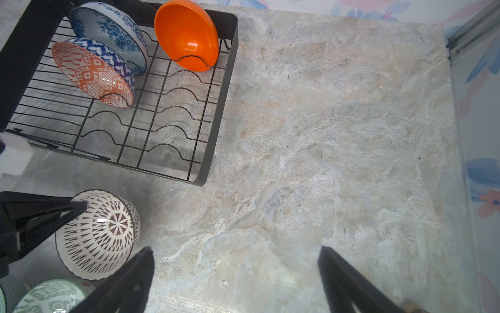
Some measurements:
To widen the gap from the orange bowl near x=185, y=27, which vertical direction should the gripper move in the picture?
down
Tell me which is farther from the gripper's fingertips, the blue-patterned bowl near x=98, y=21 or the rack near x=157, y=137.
the blue-patterned bowl
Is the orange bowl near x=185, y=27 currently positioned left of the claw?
yep
